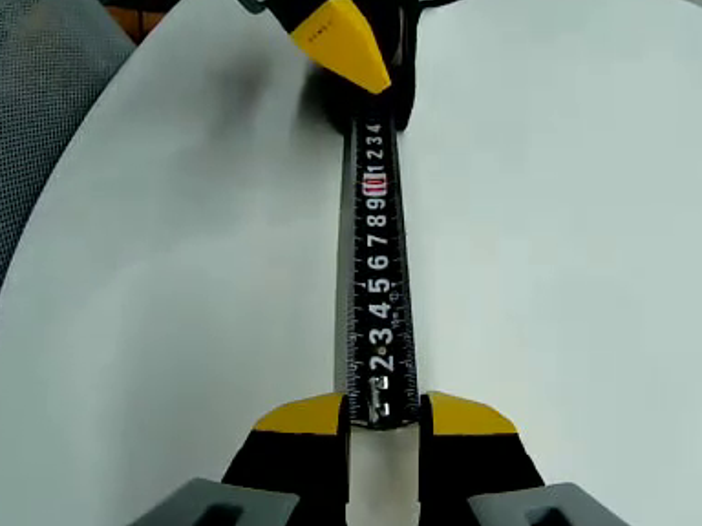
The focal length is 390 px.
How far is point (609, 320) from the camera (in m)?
0.150
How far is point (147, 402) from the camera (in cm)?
12.3
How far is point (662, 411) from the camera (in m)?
0.122
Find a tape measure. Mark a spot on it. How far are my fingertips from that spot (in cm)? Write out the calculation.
Where the fingertips would meet: pixel (399, 382), depth ≈ 12.5 cm
Tape measure: pixel (379, 331), depth ≈ 12.4 cm
Forward = object depth - fingertip depth = 12.4 - 12.5 = -0.1 cm
Right of the fingertips ≈ -0.7 cm
Down from the fingertips ≈ -2.0 cm
Distance = sqrt(forward^2 + right^2 + down^2) = sqrt((-0.1)^2 + (-0.7)^2 + (-2.0)^2) = 2.1 cm
